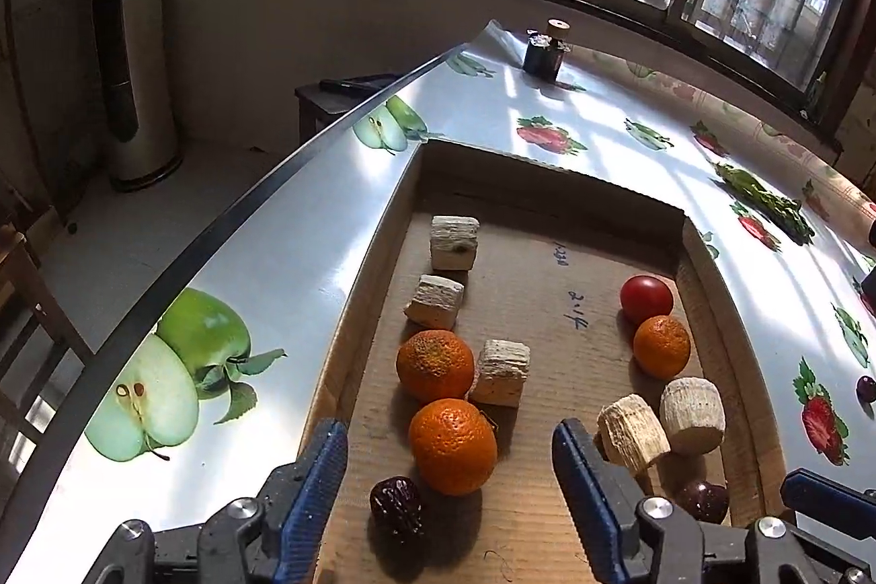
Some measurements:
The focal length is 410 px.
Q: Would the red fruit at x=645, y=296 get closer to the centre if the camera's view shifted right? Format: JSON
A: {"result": "yes"}
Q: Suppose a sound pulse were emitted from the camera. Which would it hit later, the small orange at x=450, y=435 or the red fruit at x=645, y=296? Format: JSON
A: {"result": "the red fruit"}
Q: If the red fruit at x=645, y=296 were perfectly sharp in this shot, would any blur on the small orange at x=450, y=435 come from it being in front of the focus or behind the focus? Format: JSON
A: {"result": "in front of the focus"}
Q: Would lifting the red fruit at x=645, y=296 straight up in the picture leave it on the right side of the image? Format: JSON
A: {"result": "yes"}
